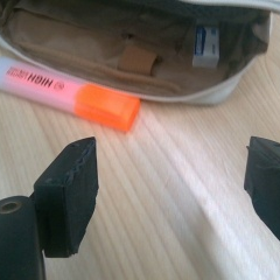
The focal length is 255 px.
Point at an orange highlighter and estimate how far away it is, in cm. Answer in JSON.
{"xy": [61, 92], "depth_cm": 17.5}
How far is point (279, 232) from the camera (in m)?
0.081
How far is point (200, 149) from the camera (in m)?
0.167
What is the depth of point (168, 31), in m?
0.201
